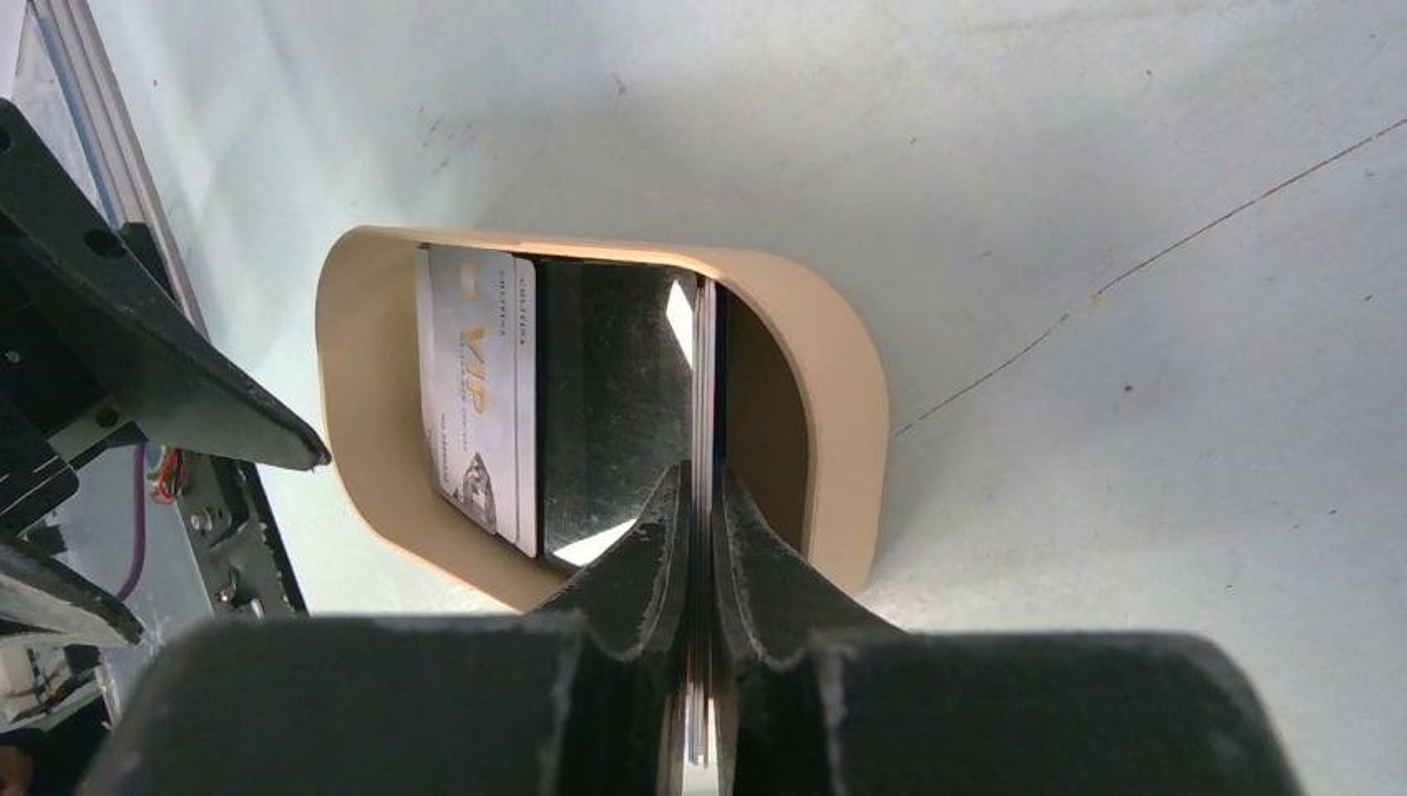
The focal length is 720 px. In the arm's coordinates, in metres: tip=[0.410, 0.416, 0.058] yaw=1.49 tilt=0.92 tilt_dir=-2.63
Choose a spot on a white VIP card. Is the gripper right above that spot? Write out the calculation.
White VIP card: at (467, 277)
Spot straight below the gripper: (756, 458)
Offset right in the picture ≈ -0.098 m
Offset up in the picture ≈ 0.041 m
Picture right, in the arm's axes = (cos(yaw), sin(yaw)) = (cos(1.49), sin(1.49)) = (0.081, 0.997)
Picture up, in the arm's axes = (-sin(yaw), cos(yaw)) = (-0.997, 0.081)
Move = offset right * picture right + offset up * picture up = -0.098 * (0.081, 0.997) + 0.041 * (-0.997, 0.081) = (-0.049, -0.094) m
New position = tip + move = (0.410, 0.416) + (-0.049, -0.094) = (0.361, 0.322) m
Distance to move = sqrt((-0.049)^2 + (-0.094)^2) = 0.106 m
Lined up (within 0.02 m)? 0.106 >= 0.02, so no
